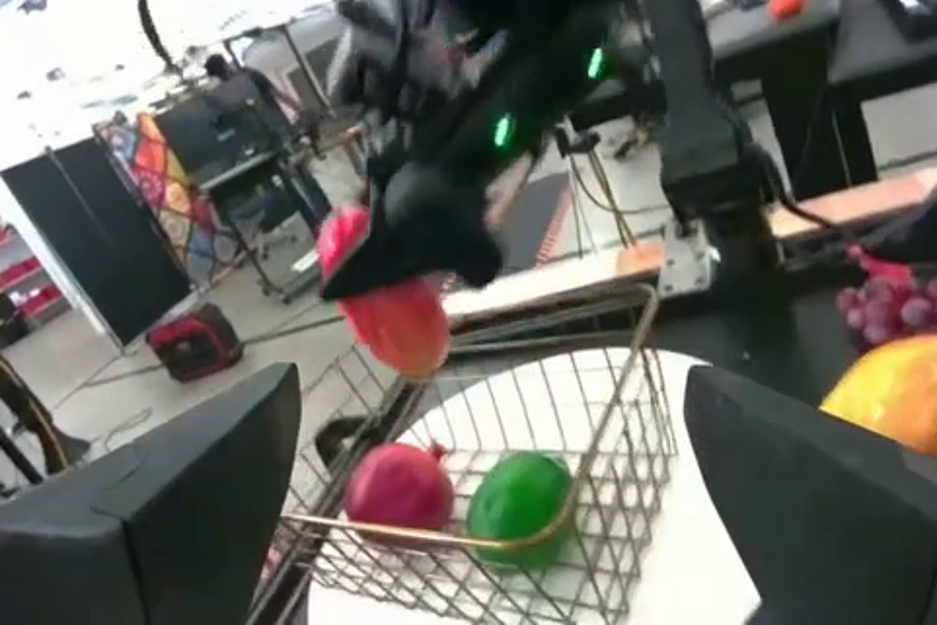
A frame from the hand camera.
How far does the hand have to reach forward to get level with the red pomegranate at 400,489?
10.7 in
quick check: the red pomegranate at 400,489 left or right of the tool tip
left
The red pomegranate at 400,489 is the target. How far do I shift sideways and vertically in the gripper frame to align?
left: 1.5 in and down: 9.3 in
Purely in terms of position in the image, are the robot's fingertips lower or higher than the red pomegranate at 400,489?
higher
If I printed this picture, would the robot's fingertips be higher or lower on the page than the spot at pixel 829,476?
higher
